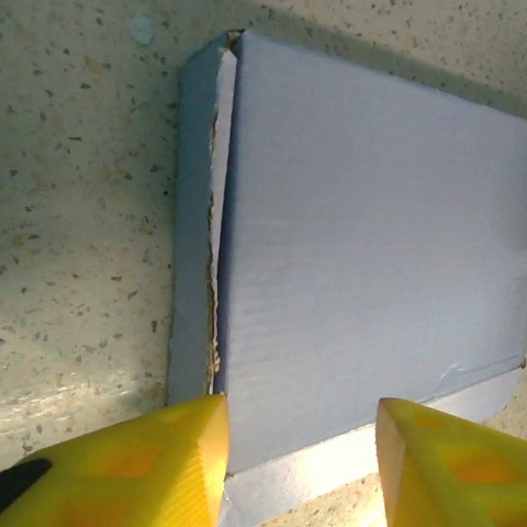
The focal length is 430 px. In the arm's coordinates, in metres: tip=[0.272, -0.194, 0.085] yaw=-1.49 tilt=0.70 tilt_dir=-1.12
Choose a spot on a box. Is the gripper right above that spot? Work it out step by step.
Box: pixel (363, 209)
Spot straight below the gripper: (212, 350)
Gap right in the picture ≈ 0.057 m
Gap up in the picture ≈ 0.039 m
Picture right, in the arm's axes = (cos(yaw), sin(yaw)) = (cos(-1.49), sin(-1.49)) = (0.081, -0.997)
Picture up, in the arm's axes = (-sin(yaw), cos(yaw)) = (0.997, 0.081)
Move = gap right * picture right + gap up * picture up = 0.057 * (0.081, -0.997) + 0.039 * (0.997, 0.081) = (0.044, -0.054) m
Target = tip + move = (0.272, -0.194) + (0.044, -0.054) = (0.316, -0.248) m
Distance to move = sqrt(0.044^2 + (-0.054)^2) = 0.070 m
Lined up (within 0.02 m)? 0.070 >= 0.02, so no
